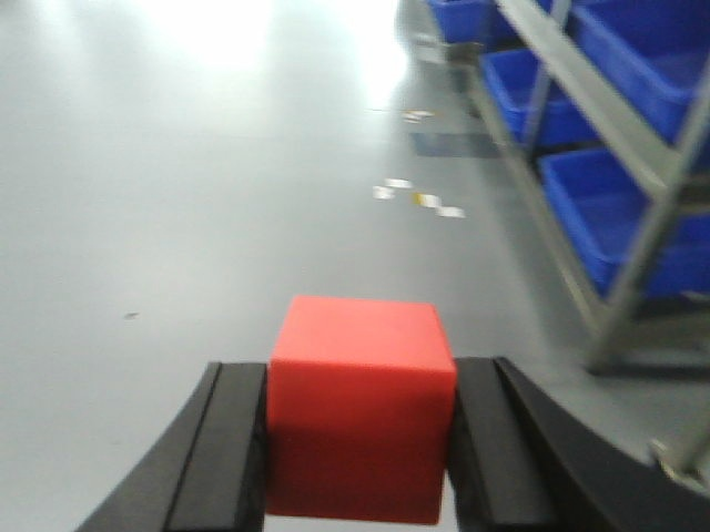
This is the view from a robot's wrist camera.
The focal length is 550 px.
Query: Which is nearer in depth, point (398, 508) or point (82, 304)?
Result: Point (398, 508)
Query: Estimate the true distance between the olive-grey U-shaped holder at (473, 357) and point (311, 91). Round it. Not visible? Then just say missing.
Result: missing
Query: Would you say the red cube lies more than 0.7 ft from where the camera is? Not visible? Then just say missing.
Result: No
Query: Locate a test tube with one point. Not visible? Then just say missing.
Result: missing
